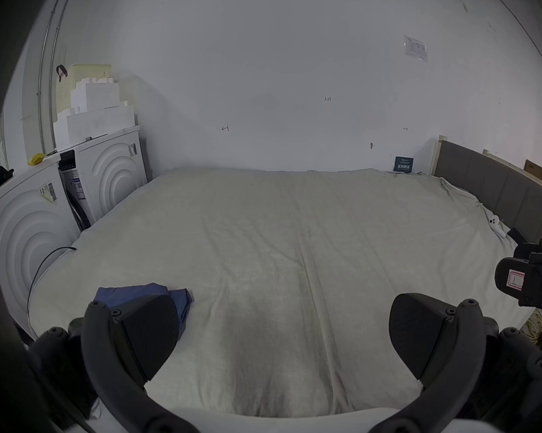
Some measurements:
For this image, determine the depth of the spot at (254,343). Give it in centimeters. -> approximately 32.0 cm
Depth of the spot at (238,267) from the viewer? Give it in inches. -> approximately 19.2 in
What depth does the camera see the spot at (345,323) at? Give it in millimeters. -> approximately 345 mm
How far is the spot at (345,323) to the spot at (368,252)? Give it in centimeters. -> approximately 25.0 cm
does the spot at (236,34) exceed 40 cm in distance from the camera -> yes
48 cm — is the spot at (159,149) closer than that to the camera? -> no
